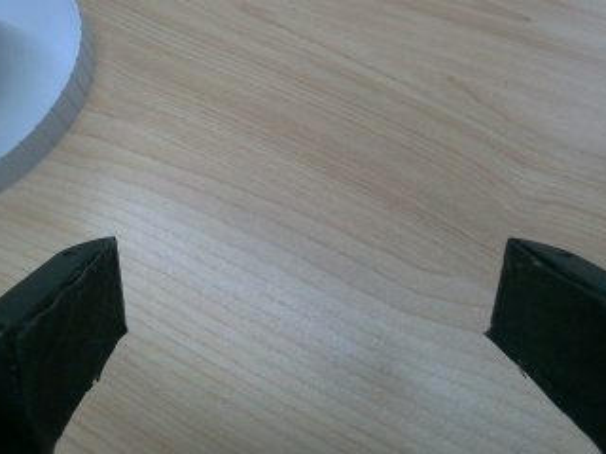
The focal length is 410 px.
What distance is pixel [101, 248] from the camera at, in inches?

3.2

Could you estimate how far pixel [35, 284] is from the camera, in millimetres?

67

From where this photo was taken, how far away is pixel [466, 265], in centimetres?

16.9

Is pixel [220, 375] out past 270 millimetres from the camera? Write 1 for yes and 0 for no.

0

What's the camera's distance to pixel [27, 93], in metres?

0.175

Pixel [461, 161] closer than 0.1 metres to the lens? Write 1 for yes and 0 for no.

0

